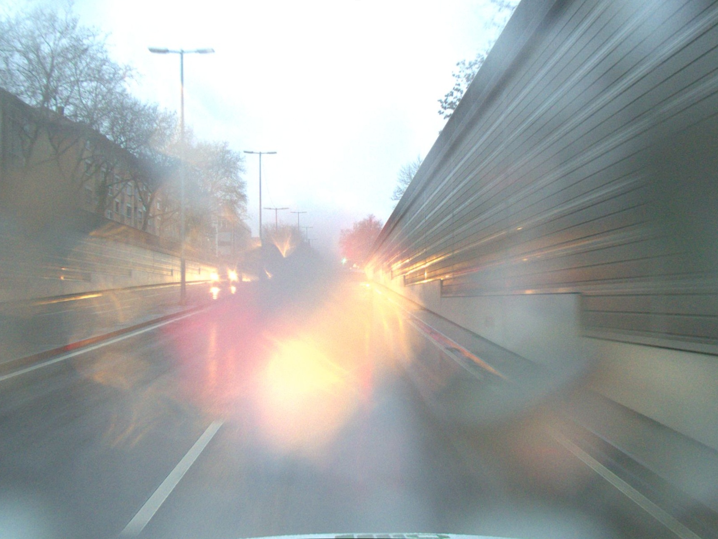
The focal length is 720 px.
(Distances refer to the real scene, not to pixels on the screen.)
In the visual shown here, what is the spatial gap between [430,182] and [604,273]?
51.1 ft

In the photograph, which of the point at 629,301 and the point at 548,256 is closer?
the point at 629,301

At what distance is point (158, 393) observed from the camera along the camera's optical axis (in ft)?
29.3

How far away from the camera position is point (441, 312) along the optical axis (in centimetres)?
2107

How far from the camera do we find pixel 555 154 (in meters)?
10.0

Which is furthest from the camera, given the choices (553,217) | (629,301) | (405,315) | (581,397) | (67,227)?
(67,227)

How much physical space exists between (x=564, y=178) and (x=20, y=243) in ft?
91.2

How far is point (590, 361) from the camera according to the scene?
8.59 metres

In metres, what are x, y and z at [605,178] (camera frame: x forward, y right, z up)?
(8.19, 2.78, 0.98)

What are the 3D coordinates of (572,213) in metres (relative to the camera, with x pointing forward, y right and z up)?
(9.35, 2.75, 0.69)

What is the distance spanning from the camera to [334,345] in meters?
24.3

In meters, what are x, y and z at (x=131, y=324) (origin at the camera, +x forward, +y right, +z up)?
(17.36, -5.46, -1.25)

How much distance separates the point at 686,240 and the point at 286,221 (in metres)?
61.1

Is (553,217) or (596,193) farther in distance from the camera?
(553,217)

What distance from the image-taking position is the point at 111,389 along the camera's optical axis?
9088 mm

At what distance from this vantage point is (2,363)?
10763 millimetres

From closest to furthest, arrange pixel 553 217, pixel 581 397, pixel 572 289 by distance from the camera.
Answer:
pixel 581 397, pixel 572 289, pixel 553 217

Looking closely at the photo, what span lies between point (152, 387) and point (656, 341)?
240 inches

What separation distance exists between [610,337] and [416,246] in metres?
20.5

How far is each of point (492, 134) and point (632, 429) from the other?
27.4 feet

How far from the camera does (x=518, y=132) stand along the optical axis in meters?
12.2

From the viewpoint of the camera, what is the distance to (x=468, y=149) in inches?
656

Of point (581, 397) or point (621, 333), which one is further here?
point (581, 397)
